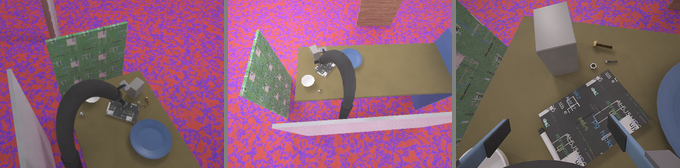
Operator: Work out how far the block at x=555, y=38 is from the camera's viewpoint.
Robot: Roughly 15.1 centimetres
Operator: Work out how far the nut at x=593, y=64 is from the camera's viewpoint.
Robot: Roughly 23.1 centimetres
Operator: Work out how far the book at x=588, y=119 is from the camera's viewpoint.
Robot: Roughly 19.1 centimetres
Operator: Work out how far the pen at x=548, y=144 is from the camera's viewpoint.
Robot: Roughly 18.9 centimetres
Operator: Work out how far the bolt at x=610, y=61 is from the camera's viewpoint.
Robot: Roughly 22.7 centimetres
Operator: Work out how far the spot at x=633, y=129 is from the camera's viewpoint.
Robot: Roughly 17.6 centimetres
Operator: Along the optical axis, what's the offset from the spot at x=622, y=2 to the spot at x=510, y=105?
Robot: Roughly -87.0 centimetres
